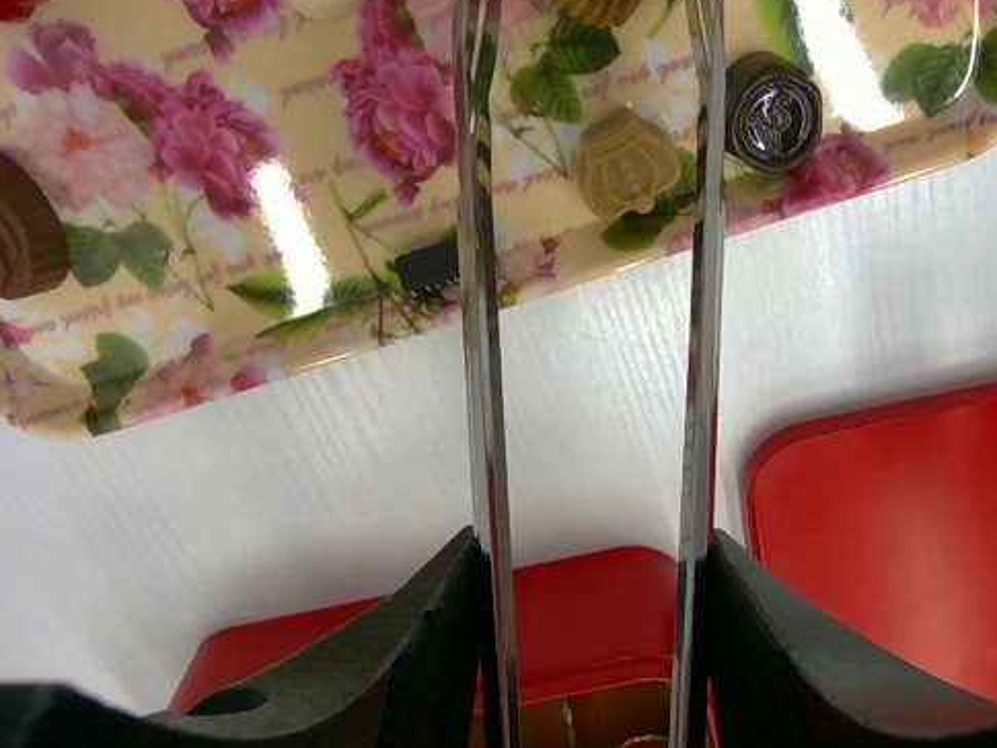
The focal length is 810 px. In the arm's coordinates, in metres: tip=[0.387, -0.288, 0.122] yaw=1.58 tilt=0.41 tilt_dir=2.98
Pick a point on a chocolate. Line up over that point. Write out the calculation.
Chocolate: pixel (7, 235)
Spot straight below the gripper: (569, 351)
Gap right in the image ≈ -0.139 m
Gap up in the image ≈ 0.041 m
Image right, in the arm's axes = (cos(yaw), sin(yaw)) = (cos(1.58), sin(1.58)) = (-0.009, 1.000)
Image up, in the arm's axes = (-sin(yaw), cos(yaw)) = (-1.000, -0.009)
Move = gap right × image right + gap up × image up = -0.139 × (-0.009, 1.000) + 0.041 × (-1.000, -0.009) = (-0.040, -0.139) m
New position = tip + move = (0.387, -0.288) + (-0.040, -0.139) = (0.347, -0.427) m
Distance to move = √((-0.040)² + (-0.139)²) = 0.145 m
Lined up to begin with (within 0.02 m)? 0.145 ≥ 0.02, so no
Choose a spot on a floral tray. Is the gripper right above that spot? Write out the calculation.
Floral tray: pixel (241, 159)
Spot straight below the gripper: (569, 351)
Gap right in the image ≈ -0.083 m
Gap up in the image ≈ 0.057 m
Image right, in the arm's axes = (cos(yaw), sin(yaw)) = (cos(1.58), sin(1.58)) = (-0.009, 1.000)
Image up, in the arm's axes = (-sin(yaw), cos(yaw)) = (-1.000, -0.009)
Move = gap right × image right + gap up × image up = -0.083 × (-0.009, 1.000) + 0.057 × (-1.000, -0.009) = (-0.056, -0.084) m
New position = tip + move = (0.387, -0.288) + (-0.056, -0.084) = (0.331, -0.372) m
Distance to move = √((-0.056)² + (-0.084)²) = 0.101 m
Lined up (within 0.02 m)? 0.101 ≥ 0.02, so no
